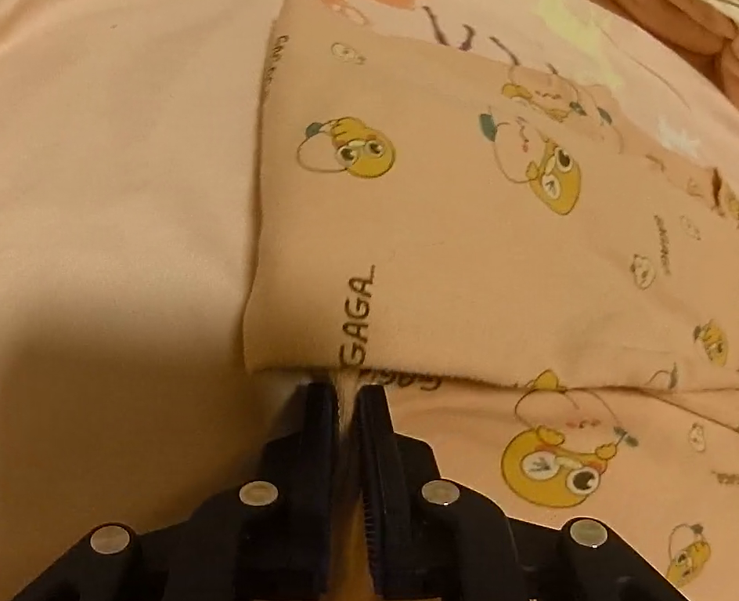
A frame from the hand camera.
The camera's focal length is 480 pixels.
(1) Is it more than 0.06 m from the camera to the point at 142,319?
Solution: Yes
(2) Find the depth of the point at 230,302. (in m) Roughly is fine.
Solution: I'd estimate 0.12 m.
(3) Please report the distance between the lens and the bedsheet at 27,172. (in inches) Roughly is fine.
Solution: I'd estimate 4 in.
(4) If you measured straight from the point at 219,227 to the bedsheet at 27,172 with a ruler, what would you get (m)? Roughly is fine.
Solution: Somewhere around 0.06 m.
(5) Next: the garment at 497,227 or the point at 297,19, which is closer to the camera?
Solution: I'd say the garment at 497,227.
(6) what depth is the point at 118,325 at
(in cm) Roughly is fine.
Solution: I'd say 10 cm.
